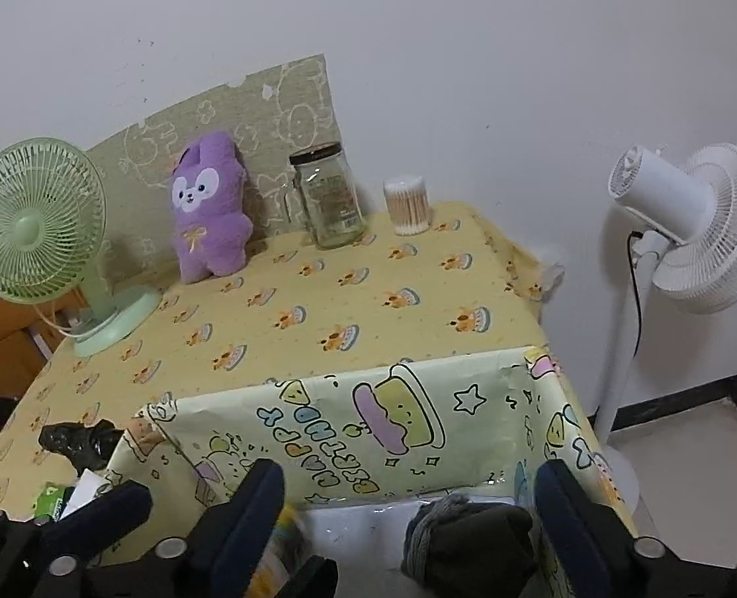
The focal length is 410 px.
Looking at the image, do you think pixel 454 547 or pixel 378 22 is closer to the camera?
pixel 454 547

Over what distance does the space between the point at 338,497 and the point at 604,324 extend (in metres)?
0.786

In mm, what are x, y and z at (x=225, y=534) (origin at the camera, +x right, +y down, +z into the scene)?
(-33, 50, 75)

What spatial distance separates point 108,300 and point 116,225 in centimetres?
19.4

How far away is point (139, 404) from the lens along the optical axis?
36.2 cm

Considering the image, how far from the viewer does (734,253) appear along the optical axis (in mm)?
373

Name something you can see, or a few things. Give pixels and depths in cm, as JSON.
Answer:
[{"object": "purple plush", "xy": [207, 209], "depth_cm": 56.1}, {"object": "white floor fan", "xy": [690, 222], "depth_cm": 45.2}]

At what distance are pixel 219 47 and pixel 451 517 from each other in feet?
2.247

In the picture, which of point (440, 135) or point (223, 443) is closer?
point (223, 443)

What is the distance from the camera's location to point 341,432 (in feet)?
0.571

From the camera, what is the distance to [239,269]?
23.54 inches

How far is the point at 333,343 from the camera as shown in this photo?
1.201 ft

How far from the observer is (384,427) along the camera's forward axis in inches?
6.69

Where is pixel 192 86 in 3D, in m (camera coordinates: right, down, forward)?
(-0.292, -0.356, 0.560)

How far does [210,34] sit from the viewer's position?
51.7cm

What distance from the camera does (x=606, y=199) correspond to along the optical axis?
64.2 centimetres

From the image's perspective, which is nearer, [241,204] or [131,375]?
[131,375]

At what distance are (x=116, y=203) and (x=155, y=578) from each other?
77.0cm
